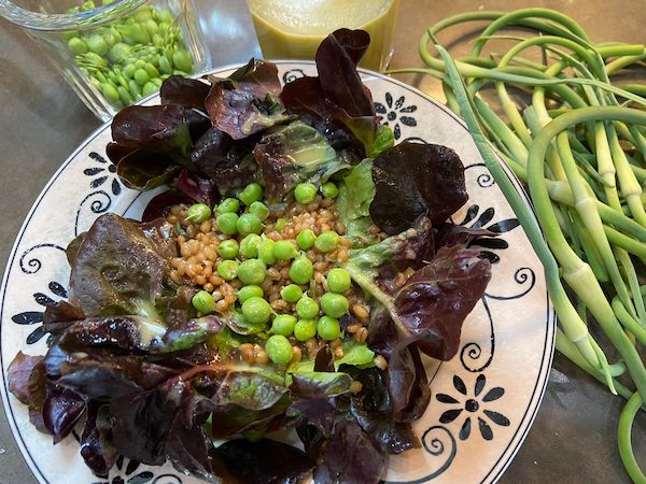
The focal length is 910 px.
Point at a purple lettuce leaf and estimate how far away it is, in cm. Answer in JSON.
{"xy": [416, 185], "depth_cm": 39.4}
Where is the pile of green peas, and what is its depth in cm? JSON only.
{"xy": [264, 255], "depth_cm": 40.0}
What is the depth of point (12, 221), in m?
0.496
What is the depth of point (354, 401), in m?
0.374
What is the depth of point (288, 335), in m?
0.388
